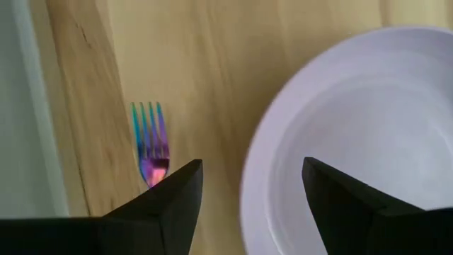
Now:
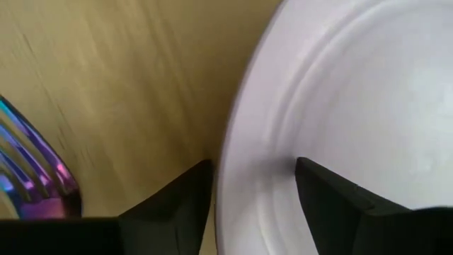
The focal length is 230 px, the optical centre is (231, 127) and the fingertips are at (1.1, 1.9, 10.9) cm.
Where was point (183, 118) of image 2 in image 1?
[226, 113]
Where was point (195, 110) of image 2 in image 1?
[234, 110]
